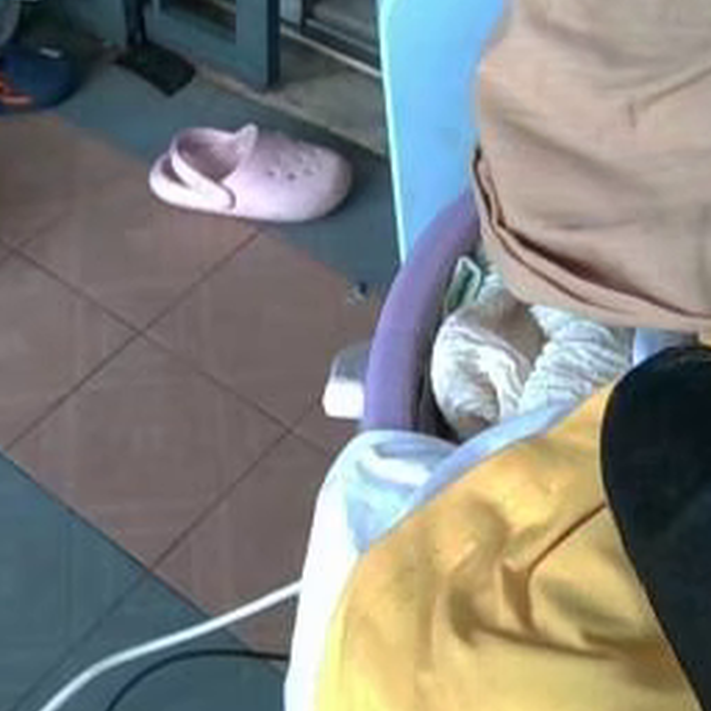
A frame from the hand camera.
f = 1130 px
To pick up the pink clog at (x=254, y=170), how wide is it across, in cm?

~9.7 centimeters.

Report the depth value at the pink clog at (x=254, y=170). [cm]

~115.1 centimeters.

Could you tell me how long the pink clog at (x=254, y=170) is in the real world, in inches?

~8.0 inches.

